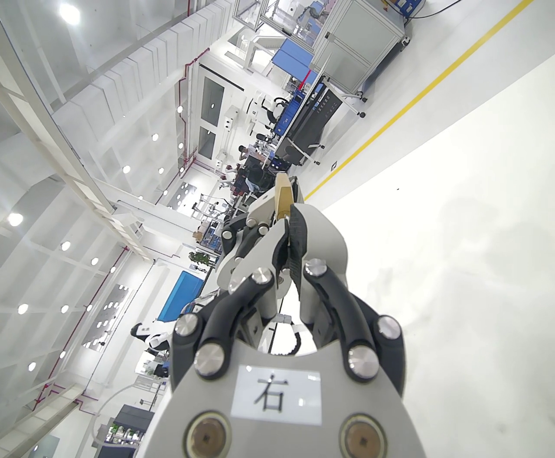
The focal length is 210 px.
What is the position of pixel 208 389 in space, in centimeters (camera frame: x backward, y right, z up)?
(-6.3, -2.1, -5.5)

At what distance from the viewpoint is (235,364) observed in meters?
0.069

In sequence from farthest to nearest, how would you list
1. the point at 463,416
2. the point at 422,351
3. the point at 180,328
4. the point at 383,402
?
the point at 422,351, the point at 463,416, the point at 180,328, the point at 383,402

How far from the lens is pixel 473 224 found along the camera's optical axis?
252 millimetres

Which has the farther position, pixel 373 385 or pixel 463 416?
pixel 463 416

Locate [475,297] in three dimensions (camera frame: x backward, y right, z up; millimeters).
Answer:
(-217, 228, -91)

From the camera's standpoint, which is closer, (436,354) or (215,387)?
(215,387)

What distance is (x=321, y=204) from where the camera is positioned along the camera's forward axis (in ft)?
9.685

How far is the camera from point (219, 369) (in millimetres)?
66

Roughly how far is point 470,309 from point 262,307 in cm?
26.4

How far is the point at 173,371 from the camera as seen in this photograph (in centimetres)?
7.1

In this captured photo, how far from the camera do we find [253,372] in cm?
6.7

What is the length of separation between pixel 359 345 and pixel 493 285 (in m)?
0.251

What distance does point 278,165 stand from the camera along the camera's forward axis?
5.050 meters

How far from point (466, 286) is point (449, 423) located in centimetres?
14.6

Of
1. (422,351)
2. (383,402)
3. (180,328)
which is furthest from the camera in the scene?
(422,351)

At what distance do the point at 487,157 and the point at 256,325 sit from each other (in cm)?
37.7

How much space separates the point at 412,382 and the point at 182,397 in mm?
304

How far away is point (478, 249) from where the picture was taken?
235 millimetres

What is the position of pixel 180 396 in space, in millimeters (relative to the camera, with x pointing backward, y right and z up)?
(-62, -29, -57)

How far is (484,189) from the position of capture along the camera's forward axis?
256mm
